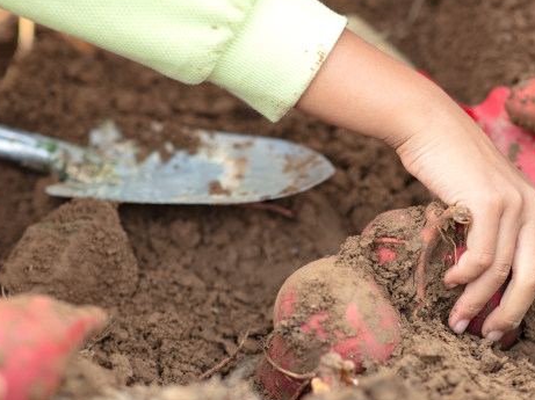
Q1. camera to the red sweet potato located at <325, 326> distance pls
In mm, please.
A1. 471 millimeters

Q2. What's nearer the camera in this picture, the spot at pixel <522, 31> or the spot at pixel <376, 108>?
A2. the spot at pixel <376, 108>

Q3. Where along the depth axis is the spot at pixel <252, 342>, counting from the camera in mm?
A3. 545 millimeters

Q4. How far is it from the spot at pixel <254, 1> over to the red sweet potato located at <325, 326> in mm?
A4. 166 millimeters

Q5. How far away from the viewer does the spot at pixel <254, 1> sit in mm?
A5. 505 millimeters

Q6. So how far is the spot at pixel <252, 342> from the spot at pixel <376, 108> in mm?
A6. 142 millimeters

